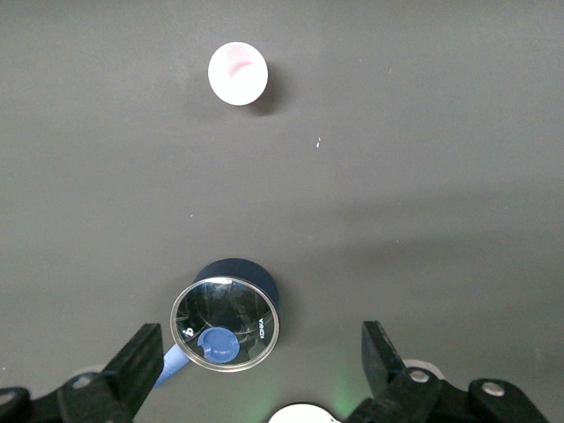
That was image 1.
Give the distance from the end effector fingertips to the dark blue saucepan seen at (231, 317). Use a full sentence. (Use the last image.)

The Euclidean distance from the gripper fingertips to the dark blue saucepan seen at (231, 317) is 39 centimetres.

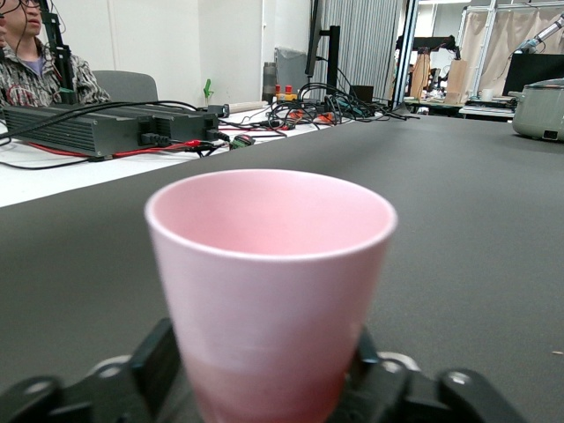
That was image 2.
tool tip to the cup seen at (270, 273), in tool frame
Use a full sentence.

Expressed in the hand's own frame, the displacement to the cup seen at (270, 273) is 1 centimetre to the right, 5 centimetres up and 7 centimetres back.

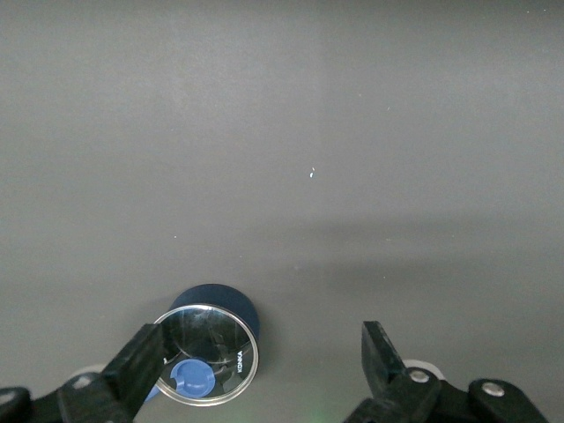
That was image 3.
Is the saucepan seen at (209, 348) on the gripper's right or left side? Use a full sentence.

Measured against the claw, the saucepan seen at (209, 348) lies left.

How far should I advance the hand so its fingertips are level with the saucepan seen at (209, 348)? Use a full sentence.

Along the tool axis, the saucepan seen at (209, 348) sits beyond the tool tip by 33 centimetres.

